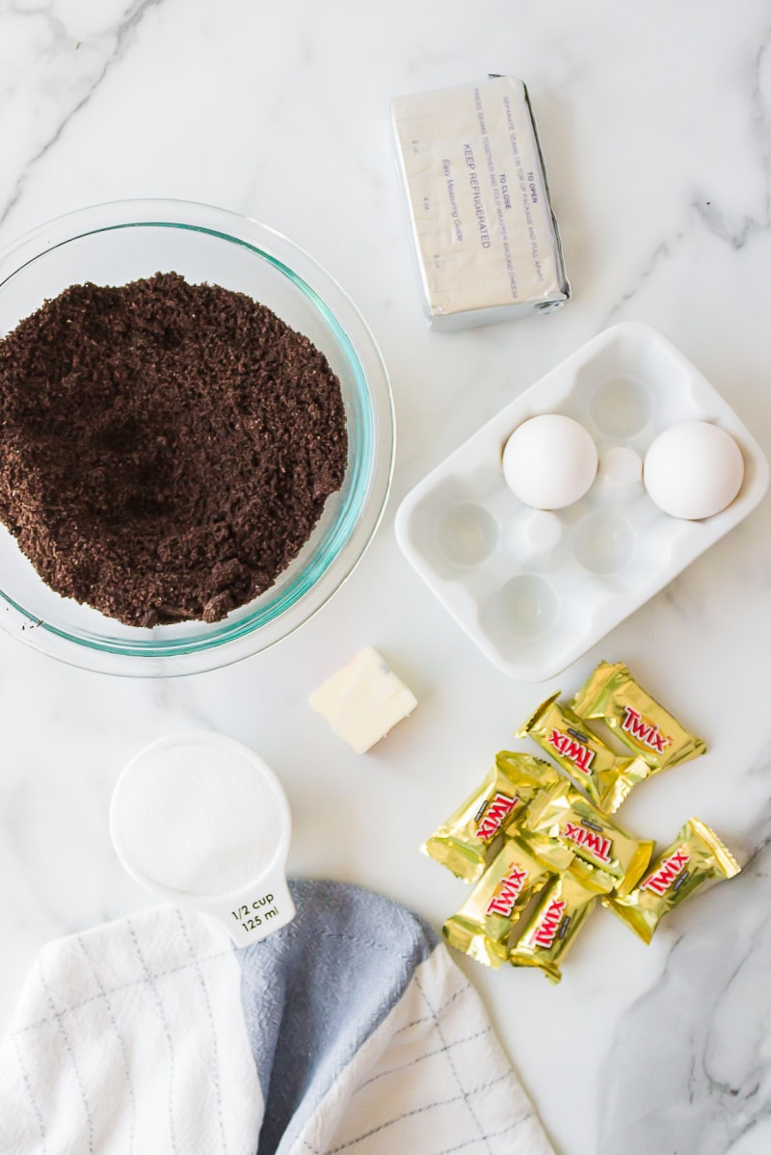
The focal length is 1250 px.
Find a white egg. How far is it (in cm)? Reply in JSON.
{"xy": [694, 470], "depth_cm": 53.3}
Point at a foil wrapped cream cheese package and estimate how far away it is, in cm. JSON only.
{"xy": [477, 203], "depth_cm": 56.7}
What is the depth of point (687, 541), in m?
0.547
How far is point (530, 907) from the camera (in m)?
0.613
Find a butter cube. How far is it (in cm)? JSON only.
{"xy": [363, 700], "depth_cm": 58.9}
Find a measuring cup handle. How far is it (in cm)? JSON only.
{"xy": [256, 909], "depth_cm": 58.8}
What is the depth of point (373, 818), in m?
0.607
